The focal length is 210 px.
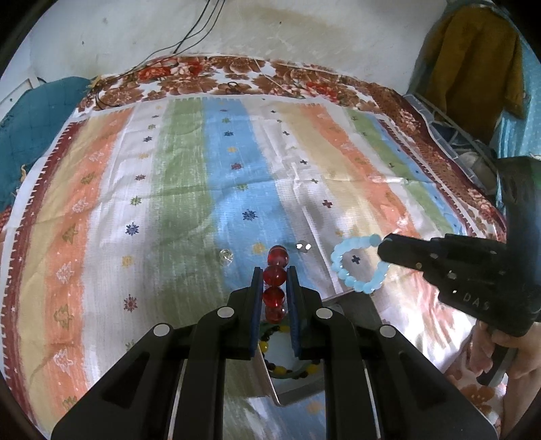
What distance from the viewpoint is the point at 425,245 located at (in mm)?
136

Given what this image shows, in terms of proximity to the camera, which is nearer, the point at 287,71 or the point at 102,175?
the point at 102,175

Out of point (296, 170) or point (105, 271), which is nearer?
point (105, 271)

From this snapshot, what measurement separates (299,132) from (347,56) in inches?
28.47

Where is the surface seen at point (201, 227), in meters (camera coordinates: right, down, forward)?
(-0.109, 0.006, 0.296)

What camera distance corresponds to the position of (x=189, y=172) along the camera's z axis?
0.352m

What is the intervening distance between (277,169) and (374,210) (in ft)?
0.707

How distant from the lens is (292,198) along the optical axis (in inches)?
14.25

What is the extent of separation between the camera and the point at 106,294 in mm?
195

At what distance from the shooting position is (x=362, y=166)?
0.489m

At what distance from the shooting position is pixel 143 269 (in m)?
0.231

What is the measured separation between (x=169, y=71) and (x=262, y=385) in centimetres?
96.4

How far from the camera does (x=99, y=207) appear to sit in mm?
262

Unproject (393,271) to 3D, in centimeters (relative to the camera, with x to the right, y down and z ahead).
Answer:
(21.1, 8.6, 32.0)

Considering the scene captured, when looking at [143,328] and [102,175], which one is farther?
[102,175]

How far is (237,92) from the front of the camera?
59.5 cm

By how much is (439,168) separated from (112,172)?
44.55 inches

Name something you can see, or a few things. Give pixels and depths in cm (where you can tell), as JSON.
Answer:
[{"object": "bed", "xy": [168, 189], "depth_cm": 32.2}, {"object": "blue bracelet", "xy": [355, 267]}, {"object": "red bracelet", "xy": [275, 278]}]
